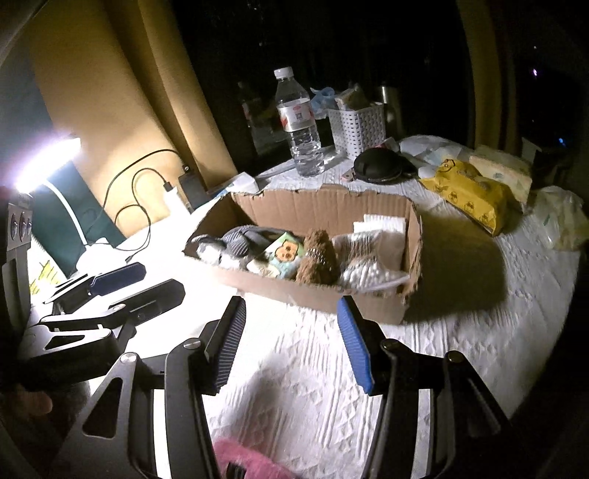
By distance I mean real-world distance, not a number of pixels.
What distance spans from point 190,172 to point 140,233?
198 mm

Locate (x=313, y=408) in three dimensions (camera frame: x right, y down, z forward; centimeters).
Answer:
(2.0, 15.0, 16.2)

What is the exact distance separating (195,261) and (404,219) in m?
0.247

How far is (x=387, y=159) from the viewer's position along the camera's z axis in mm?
352

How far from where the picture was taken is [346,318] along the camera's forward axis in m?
0.103

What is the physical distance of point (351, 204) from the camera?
267 millimetres

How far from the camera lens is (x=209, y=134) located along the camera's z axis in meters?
0.388

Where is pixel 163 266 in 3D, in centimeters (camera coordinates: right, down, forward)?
(-22.6, 4.5, 35.6)

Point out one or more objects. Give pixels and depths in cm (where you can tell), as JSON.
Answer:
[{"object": "water bottle", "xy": [300, 122]}, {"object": "white perforated basket", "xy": [355, 127], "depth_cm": 40.3}, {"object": "shallow cardboard box", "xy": [313, 206], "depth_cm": 29.2}, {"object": "black pouch", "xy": [381, 165], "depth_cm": 35.1}]

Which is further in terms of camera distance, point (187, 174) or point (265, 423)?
point (187, 174)

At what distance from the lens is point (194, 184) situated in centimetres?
39.2

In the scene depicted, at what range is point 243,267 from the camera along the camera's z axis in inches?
10.41

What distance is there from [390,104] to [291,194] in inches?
14.38

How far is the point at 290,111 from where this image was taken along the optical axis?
1.178 ft

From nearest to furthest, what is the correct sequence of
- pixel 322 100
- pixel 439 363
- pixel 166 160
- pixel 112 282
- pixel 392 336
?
pixel 439 363
pixel 112 282
pixel 392 336
pixel 166 160
pixel 322 100

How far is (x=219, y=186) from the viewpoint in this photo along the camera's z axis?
1.546 feet

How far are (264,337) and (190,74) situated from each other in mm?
427

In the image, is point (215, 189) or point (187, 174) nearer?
point (187, 174)
